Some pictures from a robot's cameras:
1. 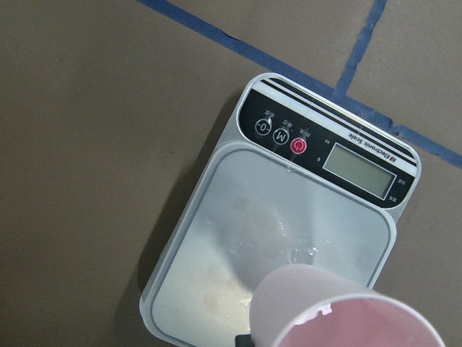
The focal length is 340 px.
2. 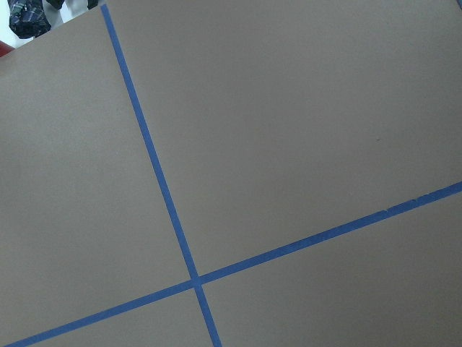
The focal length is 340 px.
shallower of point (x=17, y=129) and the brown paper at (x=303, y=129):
the brown paper at (x=303, y=129)
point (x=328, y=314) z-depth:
38 cm
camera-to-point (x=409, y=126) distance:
38 cm
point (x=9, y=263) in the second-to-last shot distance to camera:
25 cm
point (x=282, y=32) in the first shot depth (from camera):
25 cm
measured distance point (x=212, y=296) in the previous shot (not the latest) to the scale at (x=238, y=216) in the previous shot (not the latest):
6 cm
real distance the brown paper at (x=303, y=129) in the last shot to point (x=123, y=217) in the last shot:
25 cm
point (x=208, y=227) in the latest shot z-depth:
41 cm
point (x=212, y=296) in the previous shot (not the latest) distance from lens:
23 cm
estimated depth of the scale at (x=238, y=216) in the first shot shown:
23 cm
